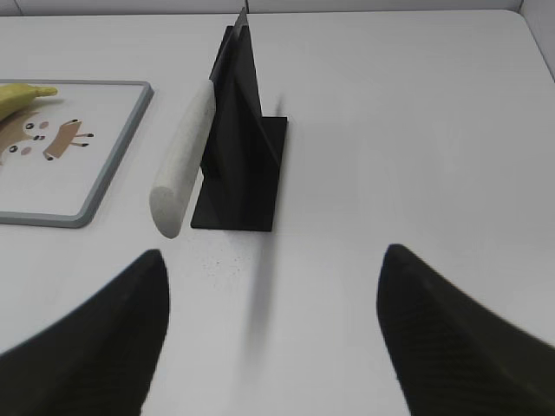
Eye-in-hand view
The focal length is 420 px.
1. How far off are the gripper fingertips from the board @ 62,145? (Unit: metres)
approximately 0.438 meters
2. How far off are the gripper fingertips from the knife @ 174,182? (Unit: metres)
approximately 0.138 meters
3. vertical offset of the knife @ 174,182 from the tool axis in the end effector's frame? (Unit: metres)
0.022 meters down
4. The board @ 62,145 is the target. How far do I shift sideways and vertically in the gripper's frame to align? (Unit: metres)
0.230 meters left, 0.077 meters down
